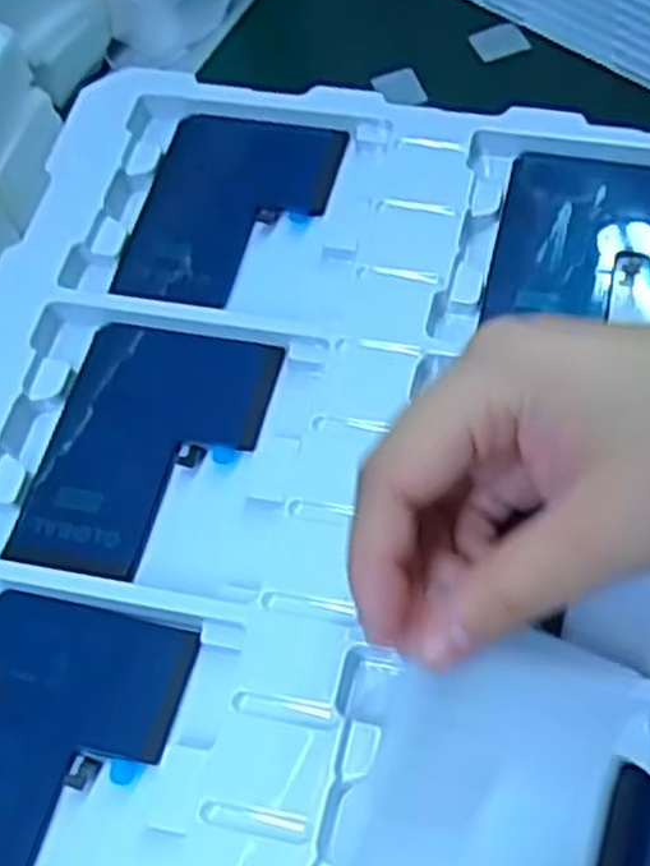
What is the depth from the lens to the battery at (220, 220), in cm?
34.5
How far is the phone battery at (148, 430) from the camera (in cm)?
30.4
